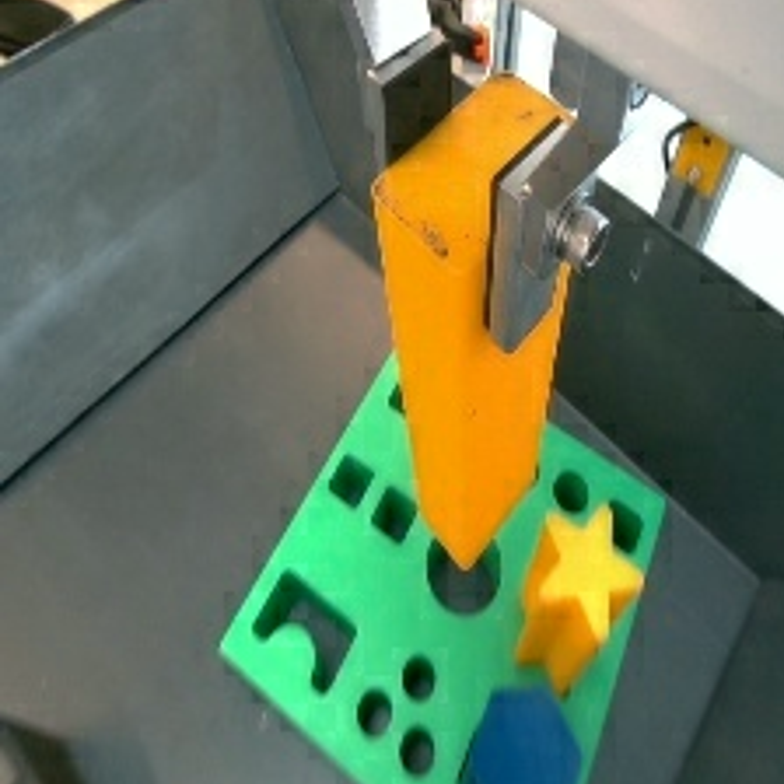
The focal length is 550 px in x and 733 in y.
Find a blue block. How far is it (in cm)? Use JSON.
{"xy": [523, 757], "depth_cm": 24.0}
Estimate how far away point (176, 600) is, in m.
0.413
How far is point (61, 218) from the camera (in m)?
0.468
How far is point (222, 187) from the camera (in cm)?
53.7
